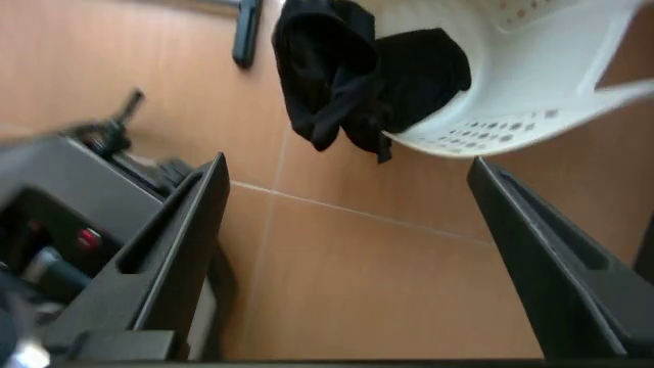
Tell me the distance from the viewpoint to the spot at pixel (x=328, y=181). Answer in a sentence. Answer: Measured from the camera, the spot at pixel (x=328, y=181) is 74.5 cm away.
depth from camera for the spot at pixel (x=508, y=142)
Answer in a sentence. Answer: The camera is separated from the spot at pixel (x=508, y=142) by 43.0 cm.
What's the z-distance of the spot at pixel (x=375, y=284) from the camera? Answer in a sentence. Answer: The spot at pixel (x=375, y=284) appears at a camera distance of 76.4 cm.
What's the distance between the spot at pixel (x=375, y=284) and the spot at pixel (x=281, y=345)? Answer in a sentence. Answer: The spot at pixel (x=281, y=345) lies at a distance from the spot at pixel (x=375, y=284) of about 27.2 cm.
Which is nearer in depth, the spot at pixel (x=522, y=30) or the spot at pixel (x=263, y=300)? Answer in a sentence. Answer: Between the spot at pixel (x=522, y=30) and the spot at pixel (x=263, y=300), the one that comes first in depth is the spot at pixel (x=522, y=30).
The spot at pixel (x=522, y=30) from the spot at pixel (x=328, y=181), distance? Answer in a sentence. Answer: The spot at pixel (x=522, y=30) and the spot at pixel (x=328, y=181) sit about 46.0 cm from each other.
